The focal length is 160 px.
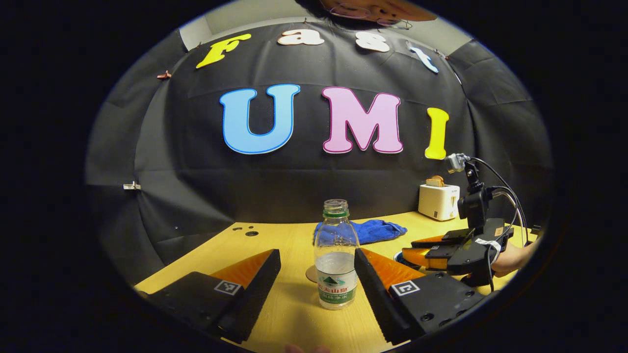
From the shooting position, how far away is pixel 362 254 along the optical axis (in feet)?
0.409

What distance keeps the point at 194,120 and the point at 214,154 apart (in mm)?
225

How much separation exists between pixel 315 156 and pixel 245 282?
539 millimetres

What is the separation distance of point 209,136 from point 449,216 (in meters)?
1.101

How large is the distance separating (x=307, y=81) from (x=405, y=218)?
79.2 cm

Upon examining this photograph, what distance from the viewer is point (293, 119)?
0.541m

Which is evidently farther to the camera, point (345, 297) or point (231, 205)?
point (231, 205)

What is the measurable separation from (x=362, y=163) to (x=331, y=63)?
1.731ft

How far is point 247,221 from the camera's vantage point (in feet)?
2.095

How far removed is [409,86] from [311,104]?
0.511 metres

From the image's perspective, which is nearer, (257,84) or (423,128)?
(257,84)

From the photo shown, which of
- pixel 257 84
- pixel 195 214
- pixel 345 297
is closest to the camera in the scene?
pixel 345 297

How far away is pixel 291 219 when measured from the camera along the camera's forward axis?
2.132ft

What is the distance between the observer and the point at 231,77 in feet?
1.532

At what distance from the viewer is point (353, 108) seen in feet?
1.800

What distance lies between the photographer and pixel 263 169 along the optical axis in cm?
57.6

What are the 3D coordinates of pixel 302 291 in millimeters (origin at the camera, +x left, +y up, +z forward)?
(31, -258, 243)

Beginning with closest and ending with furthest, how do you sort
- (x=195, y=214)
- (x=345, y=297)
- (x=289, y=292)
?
1. (x=345, y=297)
2. (x=289, y=292)
3. (x=195, y=214)

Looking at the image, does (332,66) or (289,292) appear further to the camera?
(332,66)

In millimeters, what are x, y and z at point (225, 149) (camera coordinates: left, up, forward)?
(362, 136, 537)

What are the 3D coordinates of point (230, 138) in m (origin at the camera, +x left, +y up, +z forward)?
(0.334, 0.181, 0.521)

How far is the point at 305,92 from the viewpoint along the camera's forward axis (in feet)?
1.720

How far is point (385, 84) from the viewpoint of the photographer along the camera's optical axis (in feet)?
1.771
